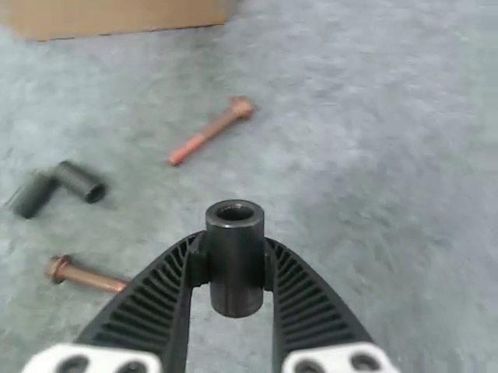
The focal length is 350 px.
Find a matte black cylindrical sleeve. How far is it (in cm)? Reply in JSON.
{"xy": [234, 240], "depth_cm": 11.4}
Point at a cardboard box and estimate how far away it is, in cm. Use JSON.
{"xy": [39, 19], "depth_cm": 28.8}
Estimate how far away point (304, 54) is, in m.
0.295
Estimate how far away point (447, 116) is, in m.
0.269
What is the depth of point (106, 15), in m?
0.290
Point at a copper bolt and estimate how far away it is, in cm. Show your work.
Location: (241, 109)
Opposite edges: (172, 152), (249, 101)
Size in pixels = √((249 − 172)² + (152 − 101)²) = 92 px
Physical size ≈ 7.1 cm
Depth = focal length × physical size ÷ size in pixels = 350 × 7.1 ÷ 92 = 27.0 cm
